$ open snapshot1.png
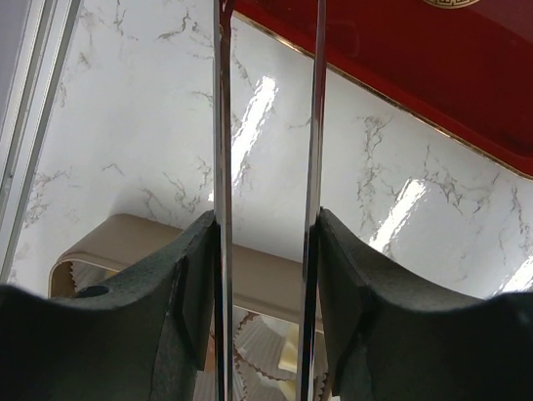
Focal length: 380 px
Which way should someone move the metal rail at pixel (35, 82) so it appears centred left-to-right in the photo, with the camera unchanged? right
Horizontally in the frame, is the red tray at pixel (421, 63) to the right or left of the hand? right
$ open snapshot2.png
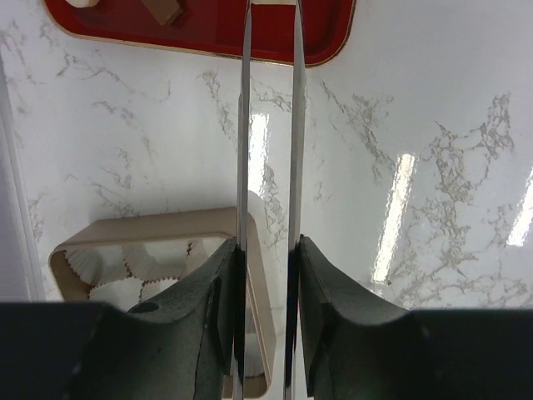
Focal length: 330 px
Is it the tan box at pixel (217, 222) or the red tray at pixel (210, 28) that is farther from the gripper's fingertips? red tray
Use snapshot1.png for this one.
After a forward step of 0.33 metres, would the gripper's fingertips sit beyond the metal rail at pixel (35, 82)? yes
